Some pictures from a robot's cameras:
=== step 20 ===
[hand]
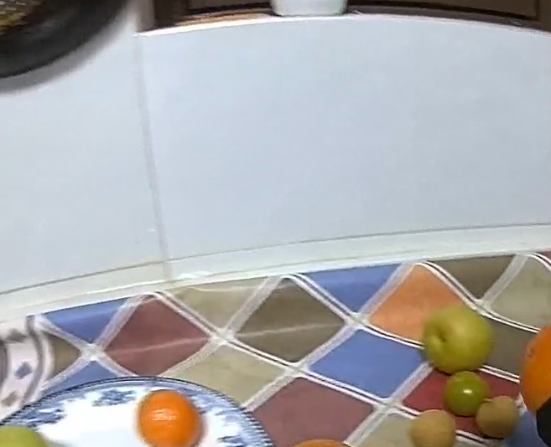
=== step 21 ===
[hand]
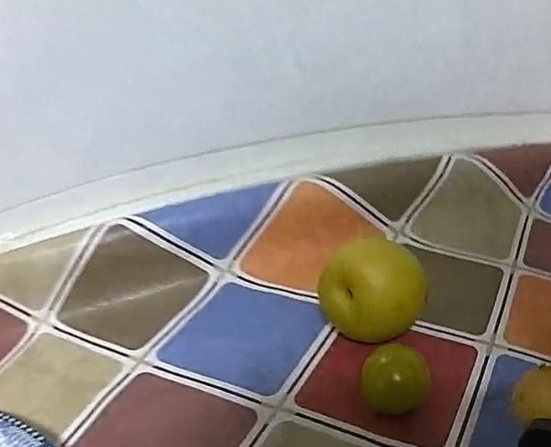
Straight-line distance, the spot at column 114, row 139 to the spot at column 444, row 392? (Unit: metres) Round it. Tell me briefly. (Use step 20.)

~0.30 m

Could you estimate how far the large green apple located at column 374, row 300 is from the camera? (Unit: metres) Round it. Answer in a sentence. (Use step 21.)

That's 0.22 m.

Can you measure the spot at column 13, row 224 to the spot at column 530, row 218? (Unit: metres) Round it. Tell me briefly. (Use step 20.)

~0.46 m

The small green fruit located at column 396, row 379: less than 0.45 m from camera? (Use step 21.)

Yes.

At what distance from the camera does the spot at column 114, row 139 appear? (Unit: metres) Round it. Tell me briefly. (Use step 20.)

Somewhere near 0.38 m.

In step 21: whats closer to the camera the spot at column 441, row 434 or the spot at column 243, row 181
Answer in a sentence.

It's the spot at column 441, row 434.

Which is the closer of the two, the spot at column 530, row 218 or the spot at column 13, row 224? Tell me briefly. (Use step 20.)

The spot at column 13, row 224.

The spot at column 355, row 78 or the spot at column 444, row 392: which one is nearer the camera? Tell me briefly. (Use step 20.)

Should be the spot at column 444, row 392.

